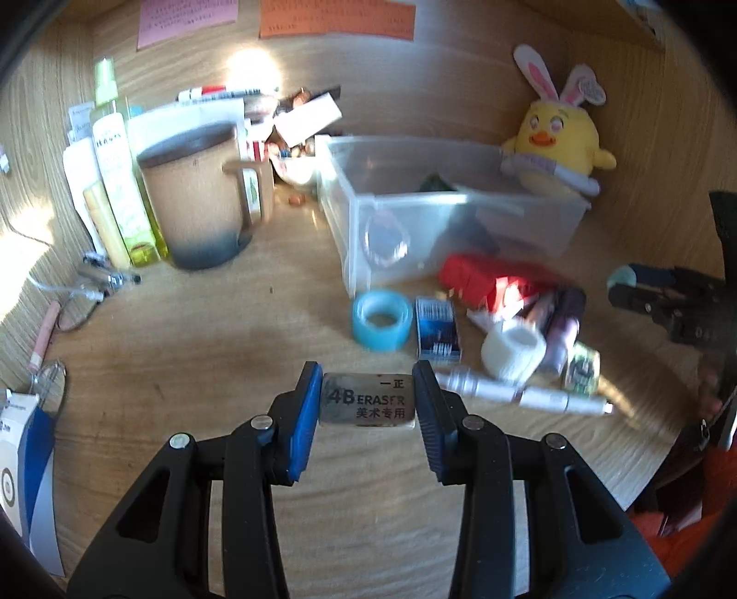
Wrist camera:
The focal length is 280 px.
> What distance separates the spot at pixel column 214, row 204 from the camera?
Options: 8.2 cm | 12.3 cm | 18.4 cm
18.4 cm
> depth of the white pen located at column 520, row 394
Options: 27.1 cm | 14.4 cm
14.4 cm
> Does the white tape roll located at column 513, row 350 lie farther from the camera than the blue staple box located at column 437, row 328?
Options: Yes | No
No
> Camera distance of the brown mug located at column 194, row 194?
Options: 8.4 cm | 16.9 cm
16.9 cm
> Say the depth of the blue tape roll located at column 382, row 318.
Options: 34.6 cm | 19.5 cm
19.5 cm
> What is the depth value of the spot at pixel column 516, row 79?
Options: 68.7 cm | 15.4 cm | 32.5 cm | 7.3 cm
32.5 cm
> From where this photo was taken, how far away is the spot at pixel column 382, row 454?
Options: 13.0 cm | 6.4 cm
13.0 cm
